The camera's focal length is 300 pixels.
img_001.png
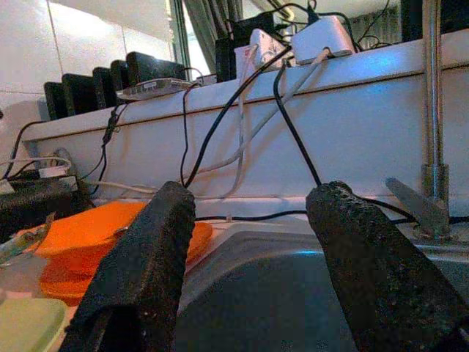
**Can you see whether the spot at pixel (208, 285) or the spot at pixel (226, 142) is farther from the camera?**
the spot at pixel (226, 142)

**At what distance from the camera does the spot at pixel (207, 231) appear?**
approx. 42.5 centimeters

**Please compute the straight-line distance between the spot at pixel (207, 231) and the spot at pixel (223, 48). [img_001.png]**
approx. 34.1 centimeters

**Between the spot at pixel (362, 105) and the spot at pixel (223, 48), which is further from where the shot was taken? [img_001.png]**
the spot at pixel (223, 48)

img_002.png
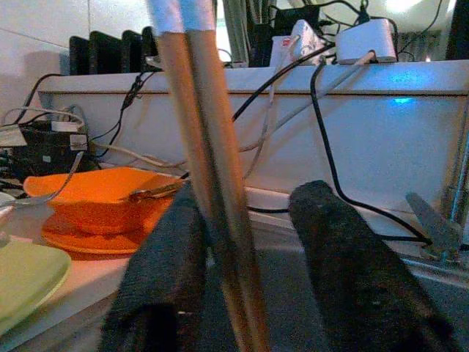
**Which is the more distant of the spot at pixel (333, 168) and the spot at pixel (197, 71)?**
the spot at pixel (333, 168)

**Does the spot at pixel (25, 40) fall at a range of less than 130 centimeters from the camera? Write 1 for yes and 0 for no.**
1

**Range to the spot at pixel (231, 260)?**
approx. 8.5 centimeters

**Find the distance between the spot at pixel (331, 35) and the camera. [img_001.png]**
approx. 37.3 centimeters

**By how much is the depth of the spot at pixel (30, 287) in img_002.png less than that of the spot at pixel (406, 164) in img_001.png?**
16.4 centimeters

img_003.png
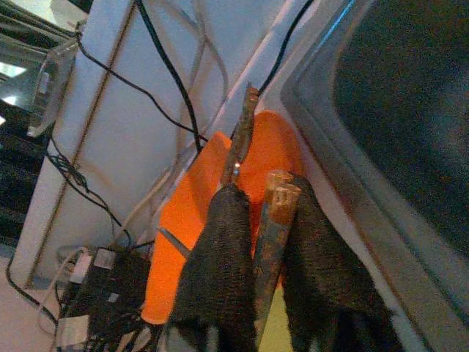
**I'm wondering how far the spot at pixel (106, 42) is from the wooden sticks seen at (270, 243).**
approx. 37.9 centimeters

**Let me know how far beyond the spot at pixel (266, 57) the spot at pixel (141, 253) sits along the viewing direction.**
approx. 17.6 centimeters

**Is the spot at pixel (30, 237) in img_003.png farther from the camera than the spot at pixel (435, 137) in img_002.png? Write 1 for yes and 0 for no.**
1

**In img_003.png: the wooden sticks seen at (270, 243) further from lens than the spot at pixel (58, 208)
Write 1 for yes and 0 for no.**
0

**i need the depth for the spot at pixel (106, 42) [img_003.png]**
approx. 36.2 centimeters

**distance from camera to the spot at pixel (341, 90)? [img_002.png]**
approx. 41.1 centimeters

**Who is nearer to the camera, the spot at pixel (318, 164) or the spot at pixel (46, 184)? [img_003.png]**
the spot at pixel (318, 164)

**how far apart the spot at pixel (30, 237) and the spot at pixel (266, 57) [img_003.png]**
approx. 54.3 centimeters

